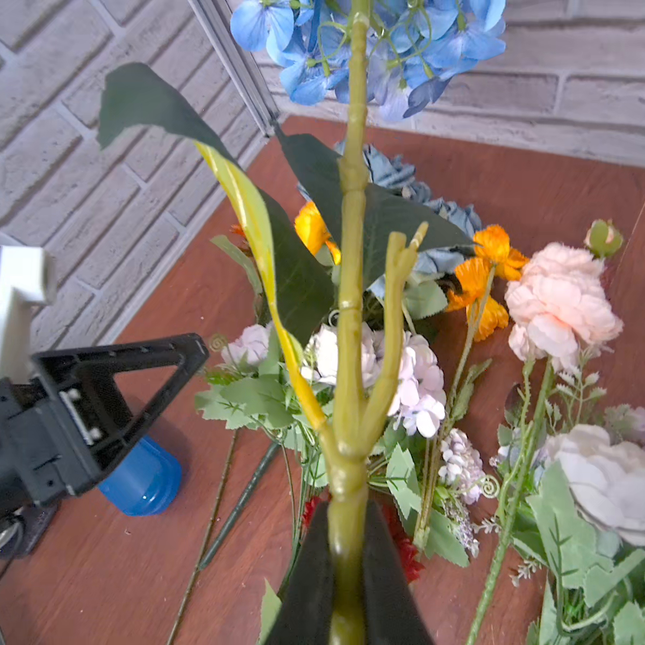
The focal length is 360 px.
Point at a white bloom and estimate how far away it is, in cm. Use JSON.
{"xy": [622, 491], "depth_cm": 17.7}
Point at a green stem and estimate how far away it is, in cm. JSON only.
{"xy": [529, 433], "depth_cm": 25.7}
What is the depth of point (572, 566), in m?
0.200
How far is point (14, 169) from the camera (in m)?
0.426
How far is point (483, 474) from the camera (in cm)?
27.8
